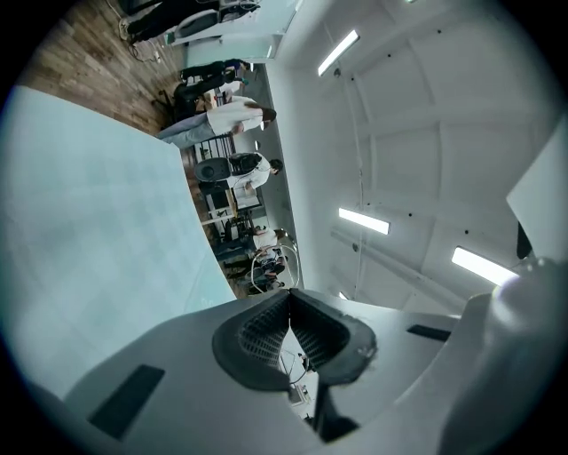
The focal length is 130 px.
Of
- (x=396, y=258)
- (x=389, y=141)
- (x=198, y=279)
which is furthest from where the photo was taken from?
(x=396, y=258)

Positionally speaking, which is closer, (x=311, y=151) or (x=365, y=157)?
(x=365, y=157)

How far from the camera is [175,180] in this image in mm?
401

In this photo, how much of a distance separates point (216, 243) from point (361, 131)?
4.032 meters

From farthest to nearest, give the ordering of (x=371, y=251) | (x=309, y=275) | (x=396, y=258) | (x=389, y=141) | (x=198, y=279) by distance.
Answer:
(x=309, y=275)
(x=371, y=251)
(x=396, y=258)
(x=389, y=141)
(x=198, y=279)

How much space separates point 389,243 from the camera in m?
2.513

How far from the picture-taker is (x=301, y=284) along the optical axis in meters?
4.566

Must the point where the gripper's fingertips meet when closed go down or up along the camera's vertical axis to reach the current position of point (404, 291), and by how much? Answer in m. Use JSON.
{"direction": "down", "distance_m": 1.391}

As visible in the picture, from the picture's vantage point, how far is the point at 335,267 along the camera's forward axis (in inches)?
176.83

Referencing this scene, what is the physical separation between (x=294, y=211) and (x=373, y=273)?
105.56 inches

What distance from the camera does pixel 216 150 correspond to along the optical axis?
3.246 m

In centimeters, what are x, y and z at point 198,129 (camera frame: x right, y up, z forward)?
(-105.3, 116.2, 123.8)

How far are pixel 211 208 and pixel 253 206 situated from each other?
1460 mm

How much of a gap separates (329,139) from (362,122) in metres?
1.101

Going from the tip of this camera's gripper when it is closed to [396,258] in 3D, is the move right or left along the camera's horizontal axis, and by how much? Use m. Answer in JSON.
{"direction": "right", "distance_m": 2.379}

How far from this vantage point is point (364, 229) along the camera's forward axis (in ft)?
10.218

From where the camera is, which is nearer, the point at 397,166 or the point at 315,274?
the point at 397,166

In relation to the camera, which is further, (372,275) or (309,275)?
(309,275)

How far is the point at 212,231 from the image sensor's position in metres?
2.724

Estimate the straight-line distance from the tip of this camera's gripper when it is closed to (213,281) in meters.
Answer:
0.552

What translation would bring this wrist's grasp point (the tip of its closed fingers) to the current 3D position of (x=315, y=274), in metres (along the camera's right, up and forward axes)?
(1.025, -1.635, 4.333)

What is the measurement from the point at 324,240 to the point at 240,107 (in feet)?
12.750

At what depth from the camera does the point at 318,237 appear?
406.5cm

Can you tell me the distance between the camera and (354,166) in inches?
115.74

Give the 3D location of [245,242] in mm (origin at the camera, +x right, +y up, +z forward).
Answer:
(-770, -316, 2486)

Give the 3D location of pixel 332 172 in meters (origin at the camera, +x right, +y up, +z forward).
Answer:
(1.340, 1.519, 3.595)

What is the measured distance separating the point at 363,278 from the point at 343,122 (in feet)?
13.806
